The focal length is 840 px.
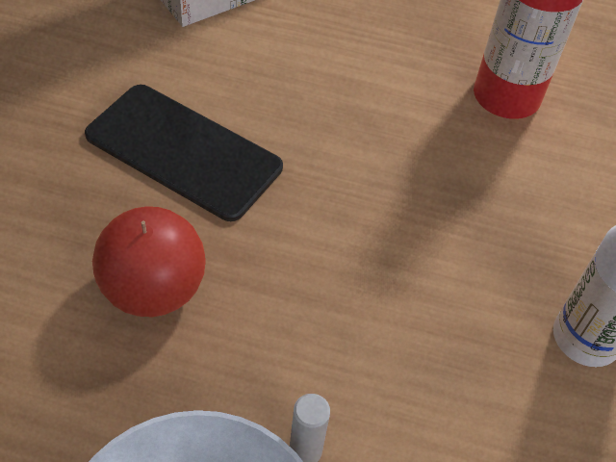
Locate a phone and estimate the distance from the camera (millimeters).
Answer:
(185, 151), 665 millimeters

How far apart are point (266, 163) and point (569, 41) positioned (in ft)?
1.064

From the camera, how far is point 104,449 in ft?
1.595

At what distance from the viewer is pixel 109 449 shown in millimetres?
487

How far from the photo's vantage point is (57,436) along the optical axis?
53.2 centimetres

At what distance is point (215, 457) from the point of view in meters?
0.513

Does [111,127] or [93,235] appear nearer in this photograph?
[93,235]

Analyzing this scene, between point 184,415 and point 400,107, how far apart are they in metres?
0.343

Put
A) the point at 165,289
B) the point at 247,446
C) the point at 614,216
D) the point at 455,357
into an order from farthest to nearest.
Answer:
the point at 614,216 → the point at 455,357 → the point at 165,289 → the point at 247,446

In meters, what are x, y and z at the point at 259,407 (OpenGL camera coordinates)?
(-0.032, -0.116, -0.552)

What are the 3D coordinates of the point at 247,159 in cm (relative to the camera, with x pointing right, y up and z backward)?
(-4.7, 5.7, -66.5)

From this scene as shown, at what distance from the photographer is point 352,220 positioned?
646mm

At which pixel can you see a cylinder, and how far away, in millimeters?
(309, 426), 479 millimeters

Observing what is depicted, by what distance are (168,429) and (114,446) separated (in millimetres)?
33

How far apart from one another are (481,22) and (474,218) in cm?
23.4

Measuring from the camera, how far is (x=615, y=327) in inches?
21.29

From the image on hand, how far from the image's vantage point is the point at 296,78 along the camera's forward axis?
73.3cm

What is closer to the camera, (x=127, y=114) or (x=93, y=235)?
(x=93, y=235)

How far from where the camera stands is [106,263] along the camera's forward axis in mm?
542
